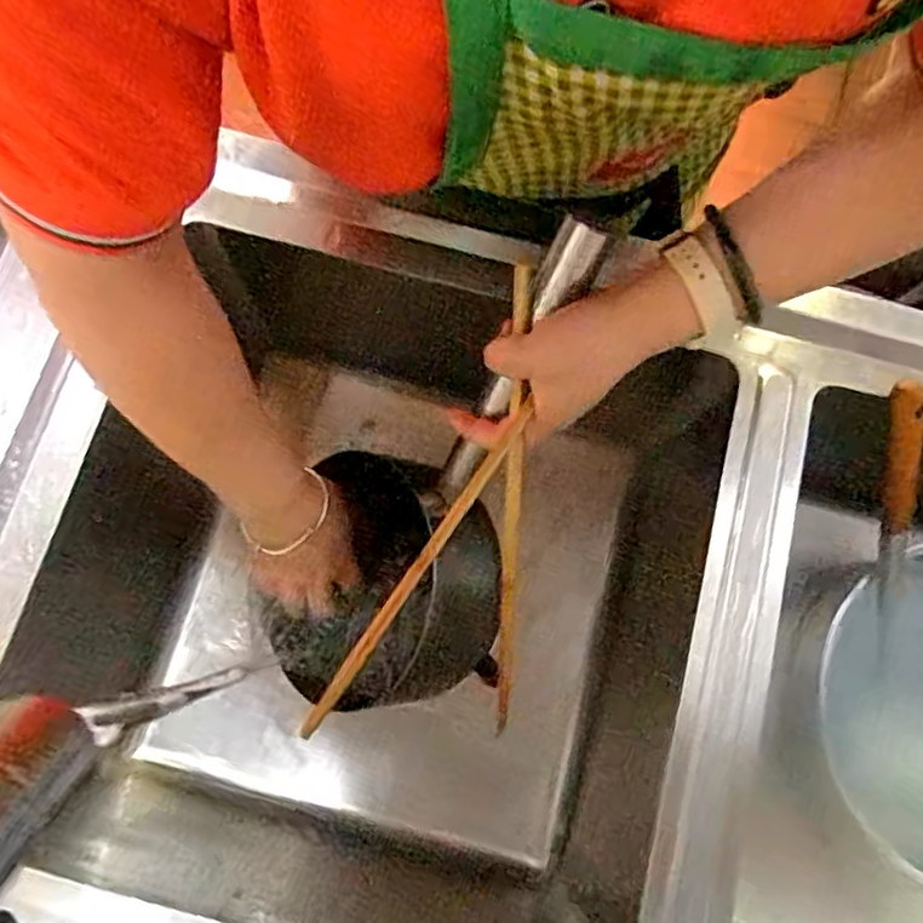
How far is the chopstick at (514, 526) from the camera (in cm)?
42.5
